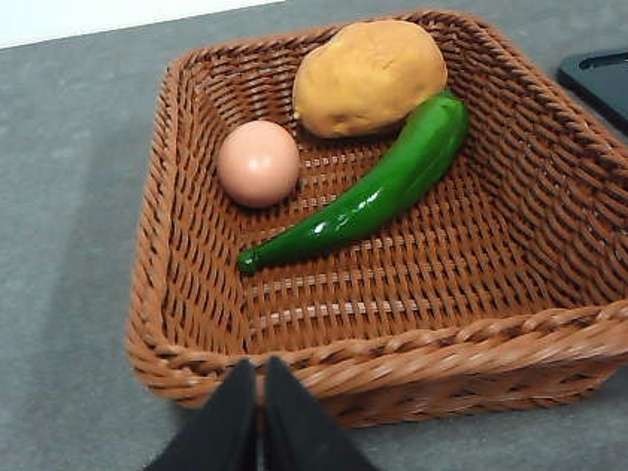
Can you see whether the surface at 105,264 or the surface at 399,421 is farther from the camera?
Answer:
the surface at 105,264
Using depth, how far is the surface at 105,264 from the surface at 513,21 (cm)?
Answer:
41.5cm
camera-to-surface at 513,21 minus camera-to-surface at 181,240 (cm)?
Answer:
31.2cm
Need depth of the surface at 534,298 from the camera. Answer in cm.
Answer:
29.3cm
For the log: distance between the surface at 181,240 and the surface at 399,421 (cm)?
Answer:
11.0cm
